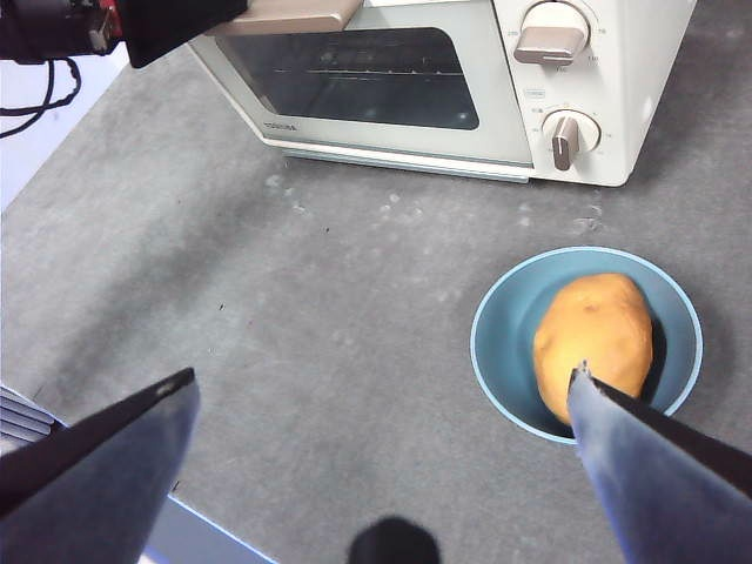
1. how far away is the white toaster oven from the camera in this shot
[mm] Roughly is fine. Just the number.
343
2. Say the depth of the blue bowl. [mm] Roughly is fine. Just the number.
351
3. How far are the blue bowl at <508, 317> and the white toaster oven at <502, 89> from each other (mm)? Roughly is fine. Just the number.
148
